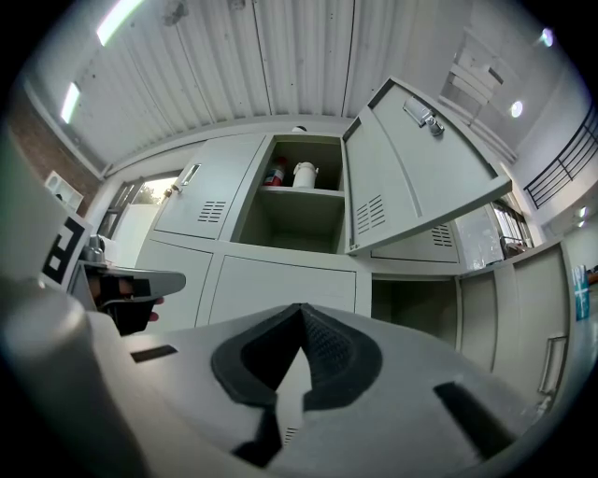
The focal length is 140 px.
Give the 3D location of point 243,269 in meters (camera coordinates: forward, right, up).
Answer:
(0.258, -0.110, -0.067)

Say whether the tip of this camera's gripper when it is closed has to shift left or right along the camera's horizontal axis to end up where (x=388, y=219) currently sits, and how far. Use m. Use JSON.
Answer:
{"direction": "right", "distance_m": 0.150}

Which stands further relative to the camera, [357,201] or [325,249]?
[325,249]

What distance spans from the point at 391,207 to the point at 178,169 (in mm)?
2440

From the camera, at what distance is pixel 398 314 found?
485 millimetres

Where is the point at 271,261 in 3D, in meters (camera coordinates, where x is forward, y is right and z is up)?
(0.263, -0.055, -0.052)

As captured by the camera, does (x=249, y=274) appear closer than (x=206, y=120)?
Yes

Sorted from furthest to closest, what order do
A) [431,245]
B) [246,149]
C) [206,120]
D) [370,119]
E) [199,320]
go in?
[206,120]
[246,149]
[370,119]
[431,245]
[199,320]

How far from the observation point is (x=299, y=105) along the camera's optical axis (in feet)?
3.59

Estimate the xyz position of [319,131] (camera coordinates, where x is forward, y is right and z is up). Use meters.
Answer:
(1.174, 0.181, 0.999)

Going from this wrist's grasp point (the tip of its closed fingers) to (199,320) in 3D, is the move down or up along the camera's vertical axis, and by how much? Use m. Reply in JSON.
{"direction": "down", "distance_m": 0.116}

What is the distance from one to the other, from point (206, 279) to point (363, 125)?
53.9 centimetres

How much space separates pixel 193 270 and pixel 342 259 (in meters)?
0.31

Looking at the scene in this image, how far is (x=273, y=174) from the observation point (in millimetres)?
492

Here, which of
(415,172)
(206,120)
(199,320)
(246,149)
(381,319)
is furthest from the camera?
(206,120)

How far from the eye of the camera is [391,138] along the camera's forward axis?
0.731 feet

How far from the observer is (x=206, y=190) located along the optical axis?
1.154ft

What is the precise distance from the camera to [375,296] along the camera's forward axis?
23.04 inches

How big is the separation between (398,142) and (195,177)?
555 millimetres

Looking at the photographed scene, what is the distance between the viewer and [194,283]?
0.25 metres

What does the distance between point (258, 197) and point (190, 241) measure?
232 mm

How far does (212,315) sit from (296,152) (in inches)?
22.70

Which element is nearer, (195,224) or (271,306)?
(271,306)

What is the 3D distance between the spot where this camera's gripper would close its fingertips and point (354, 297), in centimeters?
17.1

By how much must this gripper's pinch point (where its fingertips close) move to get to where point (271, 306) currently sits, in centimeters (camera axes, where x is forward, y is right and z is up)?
(12.3, -4.4, -7.3)

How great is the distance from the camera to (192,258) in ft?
0.89

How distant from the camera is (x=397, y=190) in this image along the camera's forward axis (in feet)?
0.63
